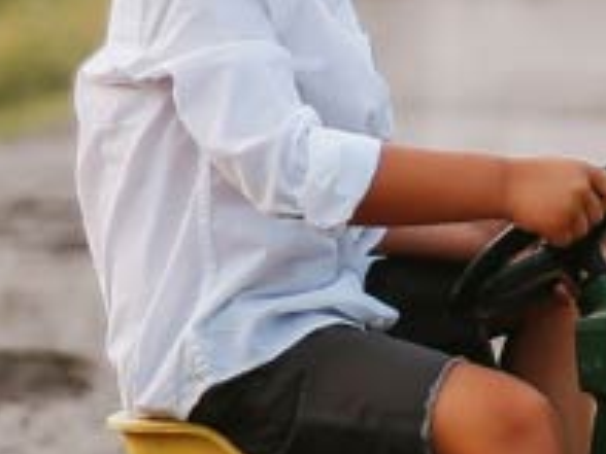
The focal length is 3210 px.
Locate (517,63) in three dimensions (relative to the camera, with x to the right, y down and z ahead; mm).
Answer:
(1323, -1008, 19747)

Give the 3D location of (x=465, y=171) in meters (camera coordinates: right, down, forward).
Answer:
(0.16, -0.05, 3.16)

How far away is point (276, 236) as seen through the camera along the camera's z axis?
3.32 metres

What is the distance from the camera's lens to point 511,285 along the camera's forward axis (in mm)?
3414

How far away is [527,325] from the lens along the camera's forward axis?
142 inches

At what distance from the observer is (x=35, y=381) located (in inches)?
282

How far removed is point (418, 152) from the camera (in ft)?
10.6

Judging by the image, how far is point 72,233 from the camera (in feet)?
33.6

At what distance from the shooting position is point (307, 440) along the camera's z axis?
10.8 feet

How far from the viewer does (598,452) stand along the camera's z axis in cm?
342

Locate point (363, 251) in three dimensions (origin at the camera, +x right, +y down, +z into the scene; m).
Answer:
(0.07, 0.03, 3.51)

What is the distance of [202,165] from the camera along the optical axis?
131 inches
